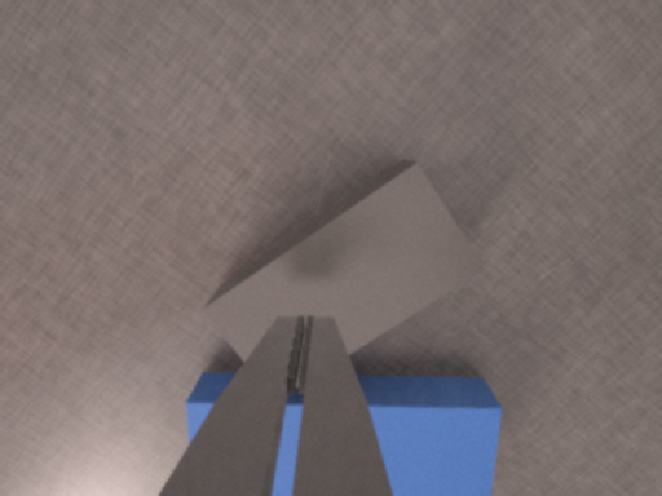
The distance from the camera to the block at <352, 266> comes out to nineteen centimetres.
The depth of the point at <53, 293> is twenty-three centimetres.
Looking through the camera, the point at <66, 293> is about twenty-three centimetres away.
